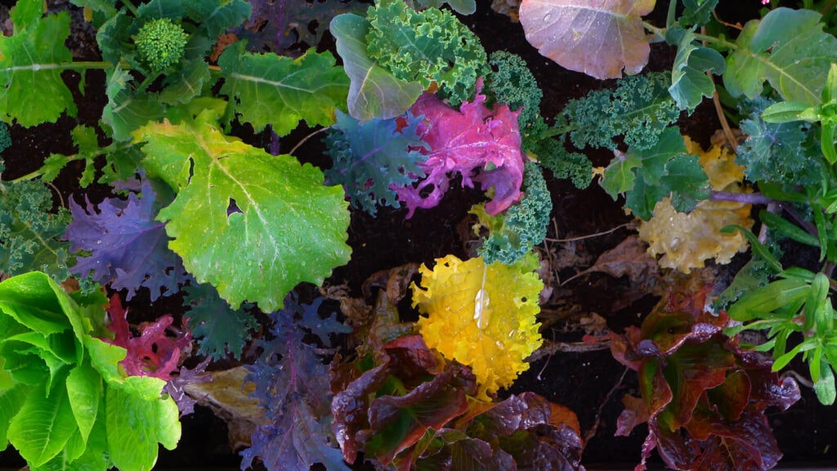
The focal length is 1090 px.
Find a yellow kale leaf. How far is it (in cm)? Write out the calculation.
Position in the image: (481, 315)
Edges: (436, 260), (525, 369)
Size in pixels = √((525 − 436)² + (369 − 260)²) = 141 px
Real size ≈ 12.3 cm
Depth = focal length × real size ÷ size in pixels = 1090 × 12.3 ÷ 141 = 95.1 cm
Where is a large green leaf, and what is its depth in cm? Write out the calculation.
Position in the image: (244, 211)
Edges: (139, 131), (326, 275)
Size in pixels = √((326 − 139)² + (275 − 131)²) = 236 px
Real size ≈ 18.2 cm
Depth = focal length × real size ÷ size in pixels = 1090 × 18.2 ÷ 236 = 84.1 cm
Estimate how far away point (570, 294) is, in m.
1.098
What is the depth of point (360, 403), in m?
0.877
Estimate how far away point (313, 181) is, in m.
0.852
